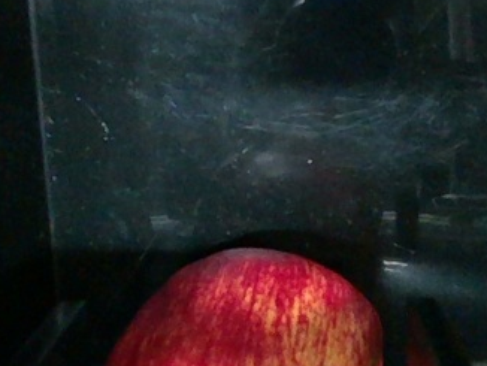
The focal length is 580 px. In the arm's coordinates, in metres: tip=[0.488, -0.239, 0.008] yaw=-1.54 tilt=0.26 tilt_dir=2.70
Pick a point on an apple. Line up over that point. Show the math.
Apple: pixel (241, 348)
Where the gripper would land: (258, 287)
Error right in the picture ≈ 0.003 m
Error up in the picture ≈ 0.016 m (measured parallel to the ground, though from here the point appears below the landing spot)
Picture right, in the arm's axes = (cos(yaw), sin(yaw)) = (cos(-1.54), sin(-1.54)) = (0.031, -1.000)
Picture up, in the arm's axes = (-sin(yaw), cos(yaw)) = (1.000, 0.031)
Move = error right × picture right + error up × picture up = 0.003 × (0.031, -1.000) + 0.016 × (1.000, 0.031) = (0.016, -0.003) m
Goal = tip + move = (0.488, -0.239) + (0.016, -0.003) = (0.504, -0.242) m
Length of the move = √(0.016² + (-0.003)²) = 0.016 m
Lined up before moving (within 0.02 m)? 0.016 < 0.02, so yes
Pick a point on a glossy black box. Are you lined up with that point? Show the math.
Glossy black box: pixel (298, 32)
Where the gripper would land: (258, 287)
Error right in the picture ≈ 0.012 m
Error up in the picture ≈ 0.080 m
Picture right, in the arm's axes = (cos(yaw), sin(yaw)) = (cos(-1.54), sin(-1.54)) = (0.031, -1.000)
Picture up, in the arm's axes = (-sin(yaw), cos(yaw)) = (1.000, 0.031)
Move = error right × picture right + error up × picture up = 0.012 × (0.031, -1.000) + 0.080 × (1.000, 0.031) = (0.080, -0.010) m
Goal = tip + move = (0.488, -0.239) + (0.080, -0.010) = (0.568, -0.249) m
Length of the move = √(0.080² + (-0.010)²) = 0.081 m
Lined up (within 0.02 m)? 0.081 ≥ 0.02, so no
